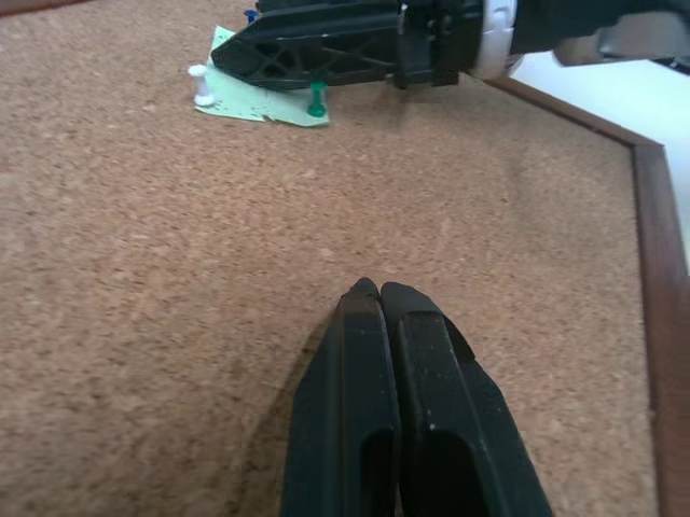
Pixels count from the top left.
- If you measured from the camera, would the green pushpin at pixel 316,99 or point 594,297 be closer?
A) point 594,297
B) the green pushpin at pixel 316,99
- A) point 594,297
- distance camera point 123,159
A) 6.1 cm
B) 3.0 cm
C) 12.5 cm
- C) 12.5 cm
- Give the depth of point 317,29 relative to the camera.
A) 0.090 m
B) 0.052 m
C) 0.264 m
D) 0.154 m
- D) 0.154 m
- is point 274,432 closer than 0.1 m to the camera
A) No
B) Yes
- B) Yes
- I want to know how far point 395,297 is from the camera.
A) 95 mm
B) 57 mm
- A) 95 mm
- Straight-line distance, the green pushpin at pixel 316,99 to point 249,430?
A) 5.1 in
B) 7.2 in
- A) 5.1 in
